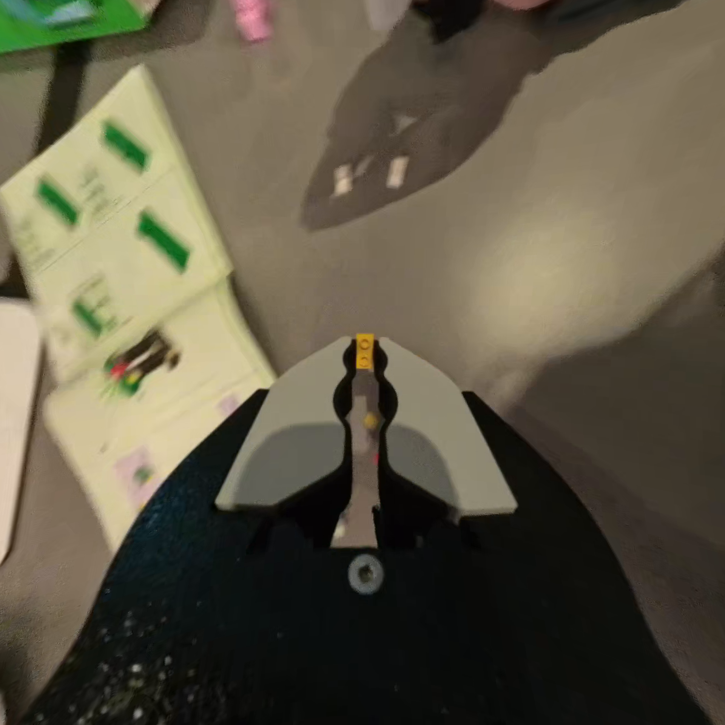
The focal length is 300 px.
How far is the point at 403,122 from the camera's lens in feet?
0.648

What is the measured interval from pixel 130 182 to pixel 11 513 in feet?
0.955

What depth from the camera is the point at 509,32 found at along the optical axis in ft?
0.606

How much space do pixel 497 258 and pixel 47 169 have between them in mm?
386

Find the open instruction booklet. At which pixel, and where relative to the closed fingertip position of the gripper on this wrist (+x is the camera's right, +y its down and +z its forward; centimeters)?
(118,274), offset (-19.6, -6.1, 9.9)

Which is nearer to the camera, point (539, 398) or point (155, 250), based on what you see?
point (539, 398)

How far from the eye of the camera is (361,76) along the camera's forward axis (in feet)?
0.677

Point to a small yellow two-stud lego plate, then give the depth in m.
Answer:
[364,352], 0.135 m

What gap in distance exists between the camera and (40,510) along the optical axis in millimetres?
250

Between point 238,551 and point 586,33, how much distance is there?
0.965 ft

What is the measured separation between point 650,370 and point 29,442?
1.465 ft

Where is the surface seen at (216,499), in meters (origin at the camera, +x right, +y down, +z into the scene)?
(-0.031, 0.029, 0.064)

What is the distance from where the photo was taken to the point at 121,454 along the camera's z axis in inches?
8.81

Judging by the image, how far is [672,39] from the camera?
0.164 metres

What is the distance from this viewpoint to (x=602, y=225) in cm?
16.7

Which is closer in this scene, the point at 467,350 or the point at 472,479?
the point at 472,479

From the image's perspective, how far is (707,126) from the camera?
0.157 metres

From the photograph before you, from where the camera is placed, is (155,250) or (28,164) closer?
(155,250)

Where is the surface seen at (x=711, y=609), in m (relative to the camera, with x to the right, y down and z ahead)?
(0.167, 0.118, 0.145)
